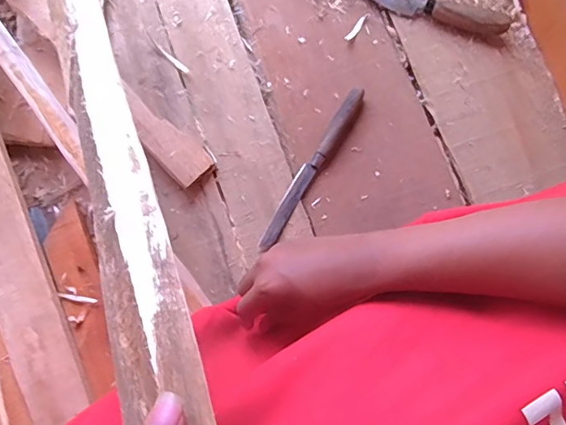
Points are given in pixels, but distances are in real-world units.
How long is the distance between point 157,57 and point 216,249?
25.0cm

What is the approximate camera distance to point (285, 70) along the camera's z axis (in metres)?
0.599

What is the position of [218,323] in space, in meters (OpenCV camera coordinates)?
(-0.064, 0.108, 0.467)

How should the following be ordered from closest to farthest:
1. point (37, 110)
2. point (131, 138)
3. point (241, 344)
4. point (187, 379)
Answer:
point (187, 379)
point (131, 138)
point (241, 344)
point (37, 110)

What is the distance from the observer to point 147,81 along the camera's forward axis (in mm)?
597

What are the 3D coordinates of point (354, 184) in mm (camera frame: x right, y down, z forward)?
(83, -32, 565)

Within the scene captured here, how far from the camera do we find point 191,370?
0.245 metres

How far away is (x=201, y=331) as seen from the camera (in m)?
0.453

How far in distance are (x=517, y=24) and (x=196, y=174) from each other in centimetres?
43.1

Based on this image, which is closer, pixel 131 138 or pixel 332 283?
pixel 131 138

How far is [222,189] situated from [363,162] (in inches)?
6.65

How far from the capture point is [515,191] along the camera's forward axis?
555 millimetres

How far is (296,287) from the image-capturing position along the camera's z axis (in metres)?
0.408

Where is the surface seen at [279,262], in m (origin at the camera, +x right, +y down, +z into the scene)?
(-0.003, 0.044, 0.419)

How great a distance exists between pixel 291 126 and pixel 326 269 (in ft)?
0.759

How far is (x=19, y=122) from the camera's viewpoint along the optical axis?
56.7 centimetres

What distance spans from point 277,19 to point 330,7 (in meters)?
0.068

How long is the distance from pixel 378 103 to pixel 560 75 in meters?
0.212

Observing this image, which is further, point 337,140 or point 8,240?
point 337,140

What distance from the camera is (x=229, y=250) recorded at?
54.6 cm

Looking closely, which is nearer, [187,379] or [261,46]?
[187,379]

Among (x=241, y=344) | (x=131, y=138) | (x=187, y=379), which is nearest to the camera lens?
(x=187, y=379)

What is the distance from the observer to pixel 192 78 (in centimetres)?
59.8
